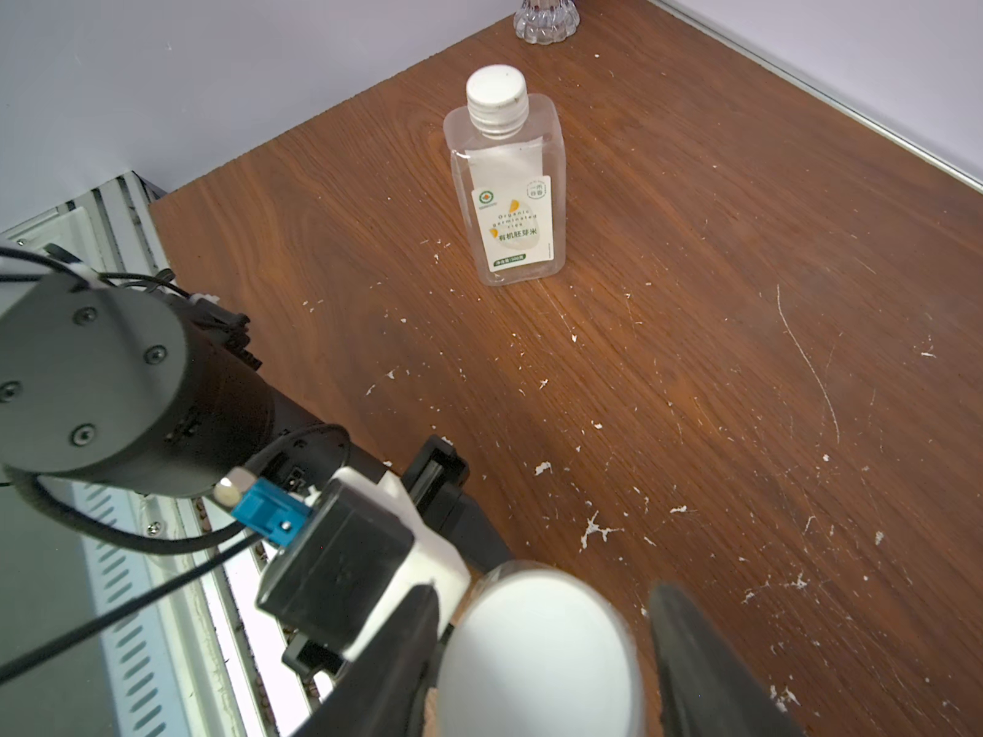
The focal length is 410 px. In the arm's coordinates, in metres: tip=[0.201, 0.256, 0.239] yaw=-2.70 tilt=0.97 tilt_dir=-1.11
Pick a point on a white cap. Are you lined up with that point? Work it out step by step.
White cap: pixel (496, 88)
Where the gripper would land if lowered straight down: (538, 615)
Offset right in the picture ≈ -0.025 m
Offset up in the picture ≈ 0.280 m
Picture right, in the arm's axes = (cos(yaw), sin(yaw)) = (cos(-2.70), sin(-2.70)) = (-0.904, -0.427)
Picture up, in the arm's axes = (-sin(yaw), cos(yaw)) = (0.427, -0.904)
Move = offset right × picture right + offset up × picture up = -0.025 × (-0.904, -0.427) + 0.280 × (0.427, -0.904) = (0.142, -0.242) m
New position = tip + move = (0.201, 0.256) + (0.142, -0.242) = (0.343, 0.014) m
Length of the move = √(0.142² + (-0.242)²) = 0.281 m
Lined up (within 0.02 m)? 0.281 ≥ 0.02, so no
